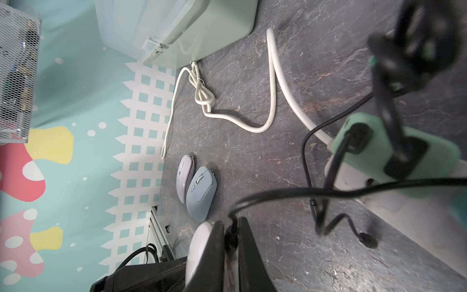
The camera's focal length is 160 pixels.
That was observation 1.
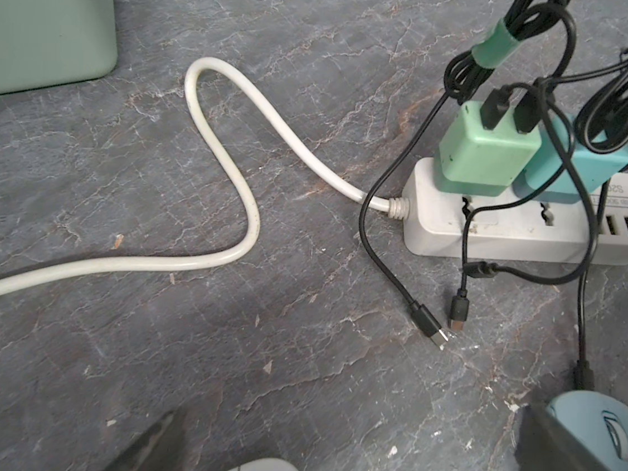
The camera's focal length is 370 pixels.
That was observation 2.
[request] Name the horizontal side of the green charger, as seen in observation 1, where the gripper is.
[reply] left
